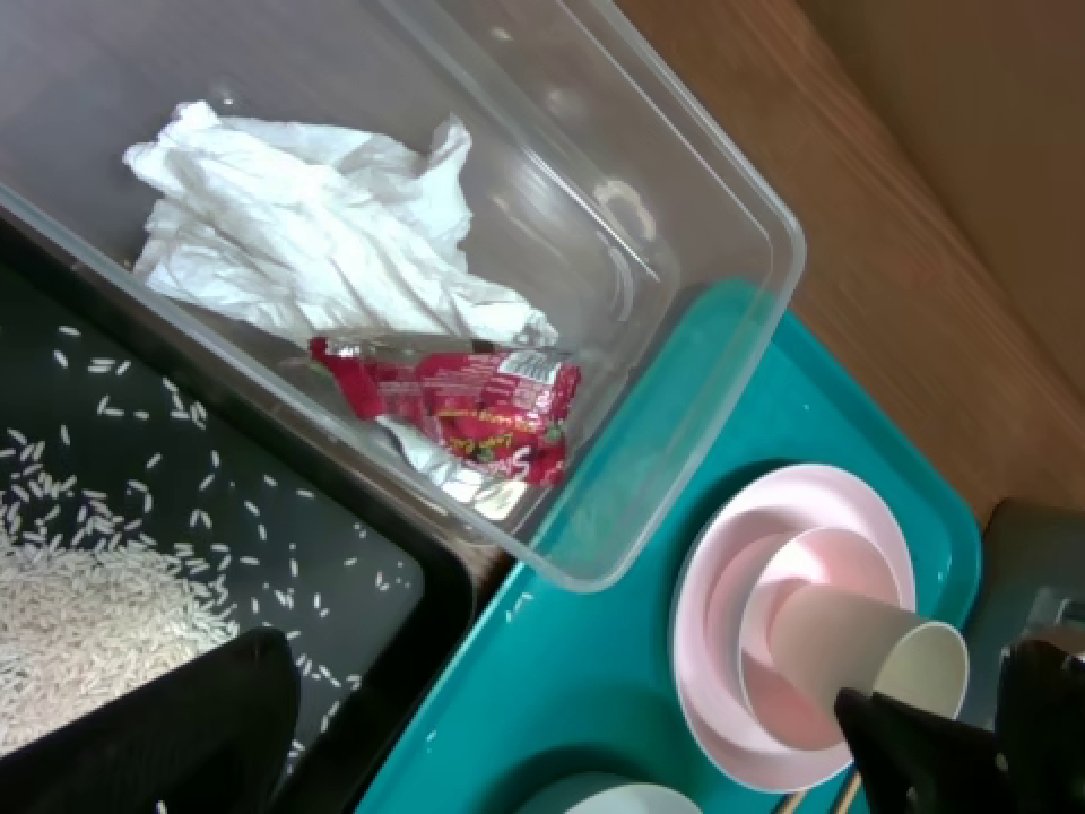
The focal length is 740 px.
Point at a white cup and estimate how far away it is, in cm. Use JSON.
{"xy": [853, 643], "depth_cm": 36.5}
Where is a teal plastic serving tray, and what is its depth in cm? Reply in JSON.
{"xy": [550, 704], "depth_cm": 36.1}
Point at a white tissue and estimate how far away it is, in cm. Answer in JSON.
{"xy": [310, 218], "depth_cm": 27.2}
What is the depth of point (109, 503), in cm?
27.2
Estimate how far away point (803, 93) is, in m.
0.469
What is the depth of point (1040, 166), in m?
0.474
